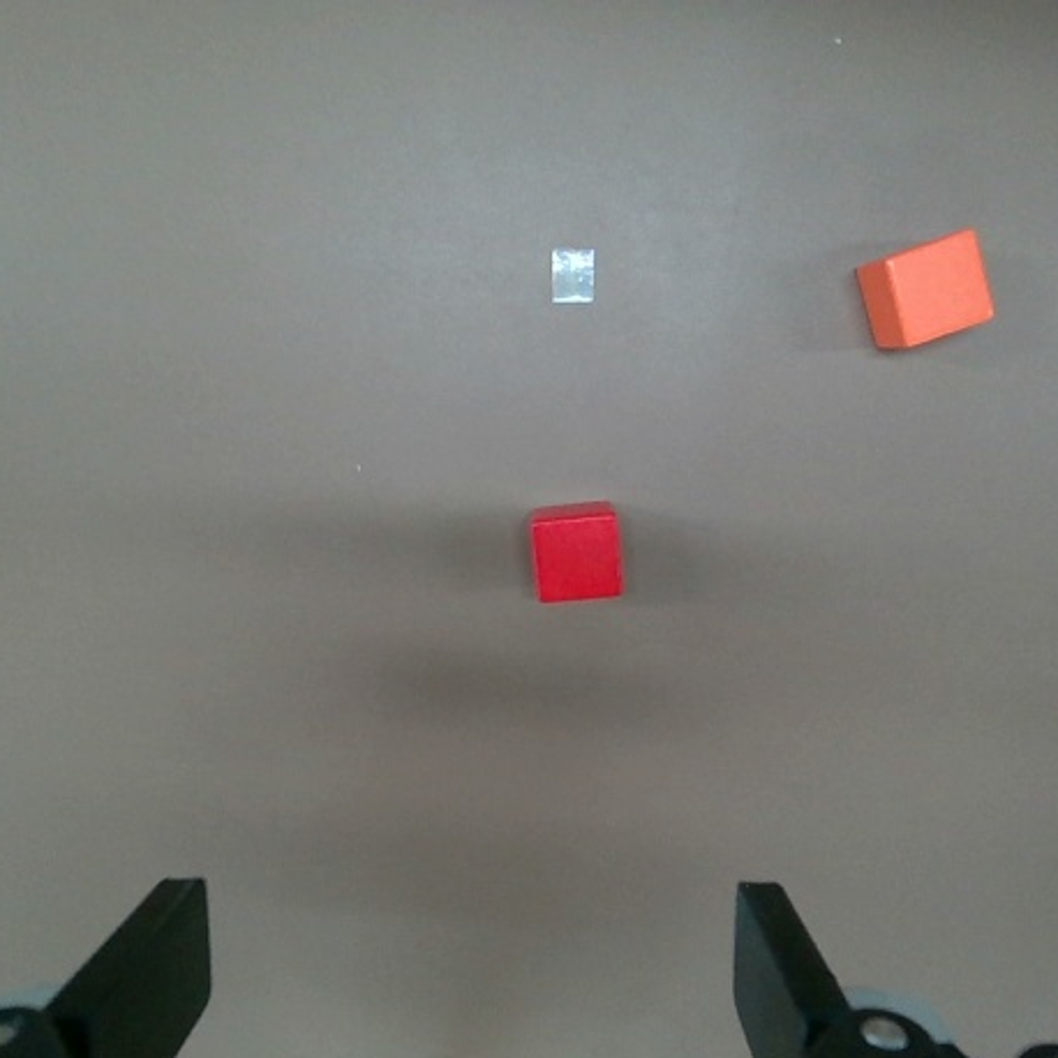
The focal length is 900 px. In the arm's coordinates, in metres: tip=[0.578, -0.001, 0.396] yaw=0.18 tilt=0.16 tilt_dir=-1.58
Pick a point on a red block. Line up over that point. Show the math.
Red block: pixel (574, 550)
Spot straight below the gripper: (532, 515)
Offset right in the picture ≈ 0.024 m
Offset up in the picture ≈ -0.018 m
Picture right, in the arm's axes = (cos(yaw), sin(yaw)) = (cos(0.18), sin(0.18)) = (0.984, 0.179)
Picture up, in the arm's axes = (-sin(yaw), cos(yaw)) = (-0.179, 0.984)
Move = offset right × picture right + offset up × picture up = 0.024 × (0.984, 0.179) + (-0.018) × (-0.179, 0.984) = (0.027, -0.013) m
New position = tip + move = (0.578, -0.001) + (0.027, -0.013) = (0.605, -0.014) m
Length of the move = √(0.027² + (-0.013)²) = 0.030 m
Lined up before the move (within 0.02 m)? 0.030 ≥ 0.02, so no
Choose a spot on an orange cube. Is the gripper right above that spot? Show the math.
Orange cube: pixel (927, 292)
Spot straight below the gripper: (532, 515)
Offset right in the picture ≈ 0.214 m
Offset up in the picture ≈ 0.122 m
Picture right, in the arm's axes = (cos(yaw), sin(yaw)) = (cos(0.18), sin(0.18)) = (0.984, 0.179)
Picture up, in the arm's axes = (-sin(yaw), cos(yaw)) = (-0.179, 0.984)
Move = offset right × picture right + offset up × picture up = 0.214 × (0.984, 0.179) + 0.122 × (-0.179, 0.984) = (0.189, 0.158) m
New position = tip + move = (0.578, -0.001) + (0.189, 0.158) = (0.767, 0.157) m
Length of the move = √(0.189² + 0.158²) = 0.246 m
Lined up (within 0.02 m)? 0.246 ≥ 0.02, so no
